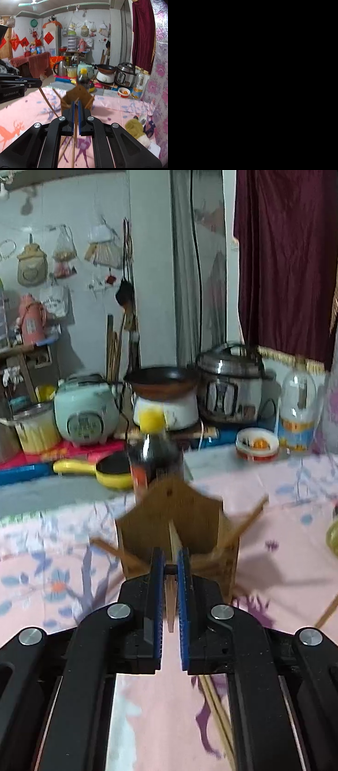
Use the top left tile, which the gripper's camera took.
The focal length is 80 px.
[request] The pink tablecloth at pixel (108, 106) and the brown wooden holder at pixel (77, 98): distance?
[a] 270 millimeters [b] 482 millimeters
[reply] a
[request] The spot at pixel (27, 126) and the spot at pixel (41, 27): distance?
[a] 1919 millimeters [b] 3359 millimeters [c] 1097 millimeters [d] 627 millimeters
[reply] b
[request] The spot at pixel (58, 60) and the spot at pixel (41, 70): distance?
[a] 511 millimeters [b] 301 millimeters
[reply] a
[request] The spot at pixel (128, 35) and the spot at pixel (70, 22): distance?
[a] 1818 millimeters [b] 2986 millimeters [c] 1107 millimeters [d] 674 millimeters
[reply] a
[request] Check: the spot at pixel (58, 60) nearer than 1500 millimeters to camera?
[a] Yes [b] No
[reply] b
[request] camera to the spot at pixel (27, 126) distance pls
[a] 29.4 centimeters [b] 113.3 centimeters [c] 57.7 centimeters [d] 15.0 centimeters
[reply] a
